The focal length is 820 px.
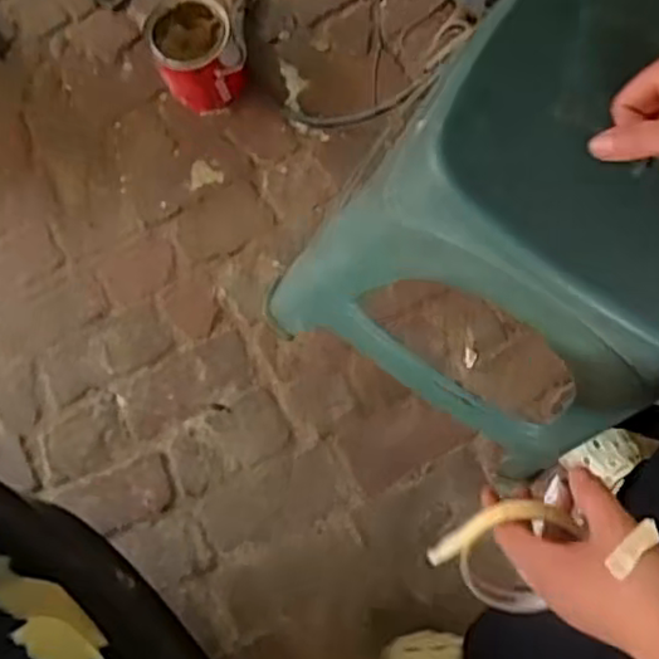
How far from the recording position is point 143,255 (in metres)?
1.521

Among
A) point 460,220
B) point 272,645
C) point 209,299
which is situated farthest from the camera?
point 209,299

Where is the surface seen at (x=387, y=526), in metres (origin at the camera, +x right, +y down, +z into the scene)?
(0.099, 0.330, 1.383)

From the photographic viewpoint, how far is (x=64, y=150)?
1531 millimetres

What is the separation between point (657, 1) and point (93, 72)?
129.6cm

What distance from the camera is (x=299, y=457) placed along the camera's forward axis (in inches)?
56.08

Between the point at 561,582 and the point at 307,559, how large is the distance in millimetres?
959

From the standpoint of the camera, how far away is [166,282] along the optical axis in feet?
4.912

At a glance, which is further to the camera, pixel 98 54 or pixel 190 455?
pixel 98 54

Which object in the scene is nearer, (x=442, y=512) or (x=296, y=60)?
(x=442, y=512)

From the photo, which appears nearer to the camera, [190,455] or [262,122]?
[190,455]

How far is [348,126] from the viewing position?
1519 millimetres

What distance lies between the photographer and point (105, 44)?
159.8 centimetres

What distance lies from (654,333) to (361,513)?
964mm

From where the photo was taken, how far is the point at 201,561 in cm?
140.5

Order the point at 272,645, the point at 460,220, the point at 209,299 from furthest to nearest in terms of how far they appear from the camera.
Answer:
the point at 209,299 > the point at 272,645 > the point at 460,220

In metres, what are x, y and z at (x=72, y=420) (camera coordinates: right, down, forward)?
(-0.448, 0.158, 1.476)

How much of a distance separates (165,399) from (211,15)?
0.722 meters

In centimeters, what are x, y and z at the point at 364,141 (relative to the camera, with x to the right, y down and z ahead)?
(6.6, -35.5, 152.9)

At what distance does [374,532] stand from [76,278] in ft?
2.301

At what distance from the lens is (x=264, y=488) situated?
1.415 m

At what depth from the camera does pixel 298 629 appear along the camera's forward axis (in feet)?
4.514

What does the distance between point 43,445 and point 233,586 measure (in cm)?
41.5
